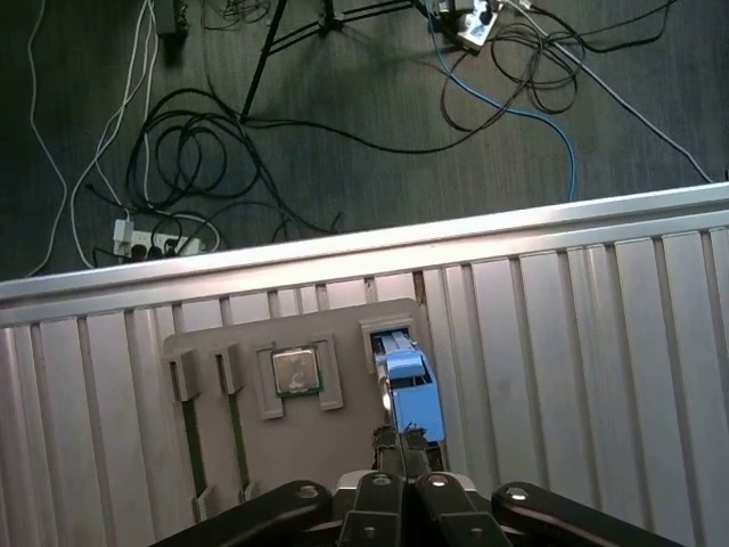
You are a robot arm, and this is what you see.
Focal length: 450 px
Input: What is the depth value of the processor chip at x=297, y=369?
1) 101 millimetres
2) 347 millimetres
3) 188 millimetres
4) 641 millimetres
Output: 2
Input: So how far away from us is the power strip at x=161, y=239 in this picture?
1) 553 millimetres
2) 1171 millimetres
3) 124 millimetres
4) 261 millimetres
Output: 2
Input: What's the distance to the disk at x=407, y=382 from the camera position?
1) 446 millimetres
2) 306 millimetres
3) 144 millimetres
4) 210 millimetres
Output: 4
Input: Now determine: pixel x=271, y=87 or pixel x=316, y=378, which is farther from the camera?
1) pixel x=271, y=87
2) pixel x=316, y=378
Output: 1
